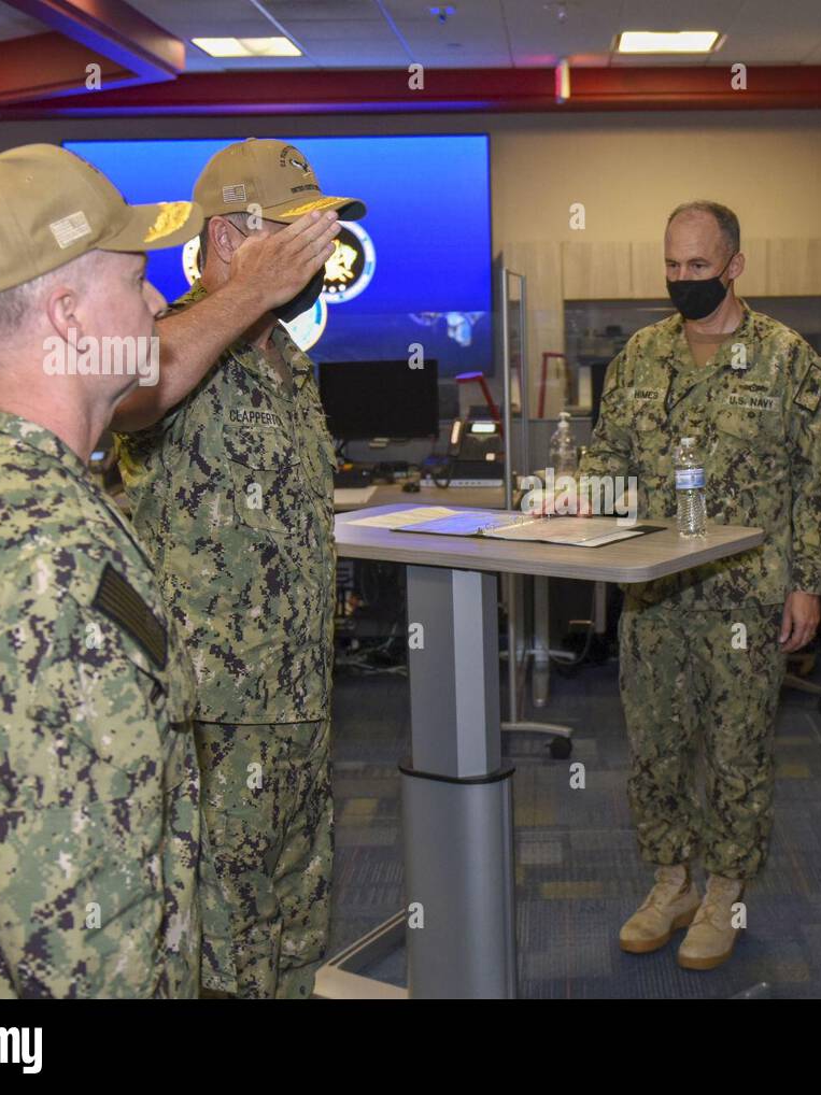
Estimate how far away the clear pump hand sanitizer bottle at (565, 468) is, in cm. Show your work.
Edges: (564, 410), (564, 515)
Real span ≈ 35.9 cm
Span in the image = 515 − 410 = 105 px
Focal length ≈ 1260 px
Distance from the camera = focal length × real span ÷ span in the image = 1260 × 35.9 ÷ 105 = 430.8 cm
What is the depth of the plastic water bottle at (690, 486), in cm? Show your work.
Edges: (687, 437), (692, 536)
Real span ≈ 17.4 cm
Span in the image = √((692 − 687)² + (536 − 437)²) = 99 px
Distance from the camera = focal length × real span ÷ span in the image = 1260 × 17.4 ÷ 99 = 221.5 cm
